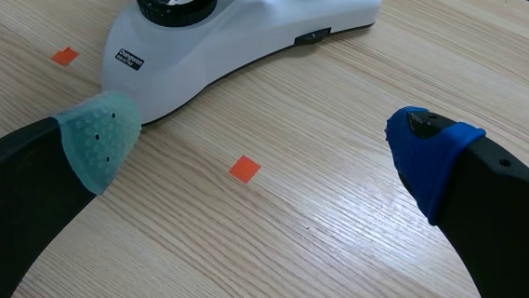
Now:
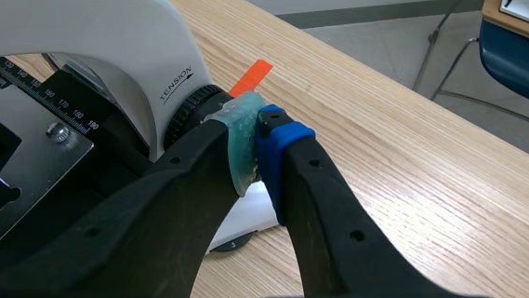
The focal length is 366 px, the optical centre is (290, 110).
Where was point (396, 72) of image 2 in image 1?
hidden
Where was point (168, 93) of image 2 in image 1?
out of view
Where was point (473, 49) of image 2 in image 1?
hidden
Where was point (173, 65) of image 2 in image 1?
out of view
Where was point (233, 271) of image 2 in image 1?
[310, 63]
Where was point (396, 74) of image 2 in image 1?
hidden
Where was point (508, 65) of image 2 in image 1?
hidden
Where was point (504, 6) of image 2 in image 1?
out of view
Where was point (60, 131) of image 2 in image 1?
out of view
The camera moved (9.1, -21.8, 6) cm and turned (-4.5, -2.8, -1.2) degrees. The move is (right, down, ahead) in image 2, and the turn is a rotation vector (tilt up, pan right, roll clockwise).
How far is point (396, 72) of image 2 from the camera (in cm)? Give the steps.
In image 1: hidden, so can't triangulate
Depth by eye ≈ 134.3 cm
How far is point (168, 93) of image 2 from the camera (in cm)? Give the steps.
In image 1: out of view, so can't triangulate
Depth by eye ≈ 20.3 cm
